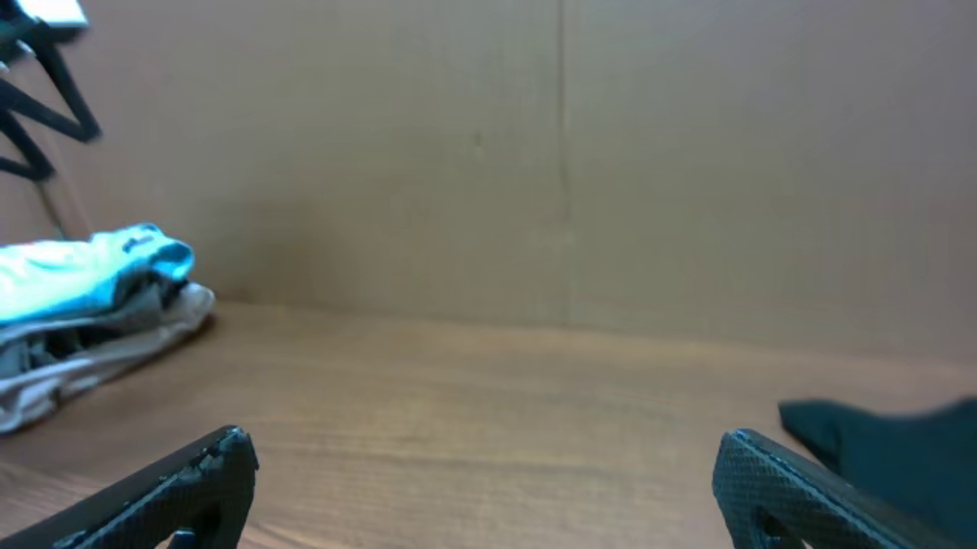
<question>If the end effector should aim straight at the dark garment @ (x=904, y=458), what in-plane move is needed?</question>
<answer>11.8 inches to the right, 7.7 inches down.</answer>
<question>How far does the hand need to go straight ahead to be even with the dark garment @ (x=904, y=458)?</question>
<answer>7.7 inches.</answer>
